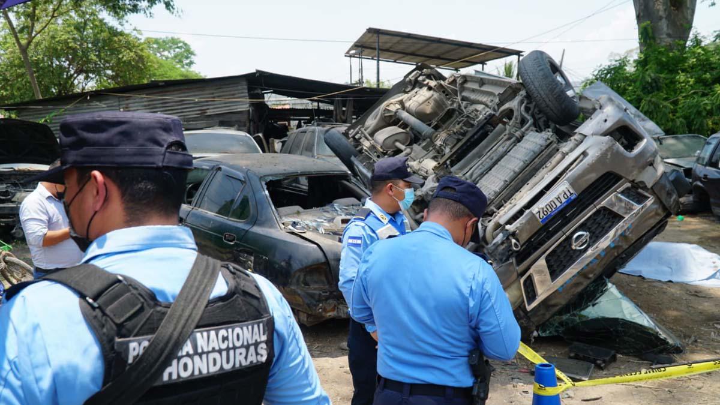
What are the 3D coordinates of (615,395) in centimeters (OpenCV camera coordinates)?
(184, 138, 426)

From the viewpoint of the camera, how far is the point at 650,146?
191 inches

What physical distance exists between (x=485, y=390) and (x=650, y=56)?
50.3 ft

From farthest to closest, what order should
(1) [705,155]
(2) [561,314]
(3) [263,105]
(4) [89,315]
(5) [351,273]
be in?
(3) [263,105], (1) [705,155], (2) [561,314], (5) [351,273], (4) [89,315]

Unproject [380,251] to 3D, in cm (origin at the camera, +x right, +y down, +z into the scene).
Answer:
(9, 21, 256)

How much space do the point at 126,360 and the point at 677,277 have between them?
7409 millimetres

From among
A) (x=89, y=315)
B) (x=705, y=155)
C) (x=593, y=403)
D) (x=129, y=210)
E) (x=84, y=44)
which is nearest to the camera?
(x=89, y=315)

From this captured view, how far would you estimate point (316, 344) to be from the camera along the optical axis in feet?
17.4

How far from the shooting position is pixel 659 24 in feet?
51.1

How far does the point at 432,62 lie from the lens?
20.5m

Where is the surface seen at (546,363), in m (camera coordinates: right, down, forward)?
(0.94, 0.81, 2.98)

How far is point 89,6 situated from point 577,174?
78.1 ft

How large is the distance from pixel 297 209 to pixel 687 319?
4.01m

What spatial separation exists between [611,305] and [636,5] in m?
13.5

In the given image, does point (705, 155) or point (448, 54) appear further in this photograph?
point (448, 54)

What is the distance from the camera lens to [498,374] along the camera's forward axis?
15.3 ft

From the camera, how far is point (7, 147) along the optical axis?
33.5 ft

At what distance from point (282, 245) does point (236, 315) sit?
148 inches

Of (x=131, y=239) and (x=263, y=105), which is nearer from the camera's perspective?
(x=131, y=239)

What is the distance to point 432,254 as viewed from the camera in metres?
2.38

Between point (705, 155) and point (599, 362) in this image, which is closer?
point (599, 362)

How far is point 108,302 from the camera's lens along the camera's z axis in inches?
44.1

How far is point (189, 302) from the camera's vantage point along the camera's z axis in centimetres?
121
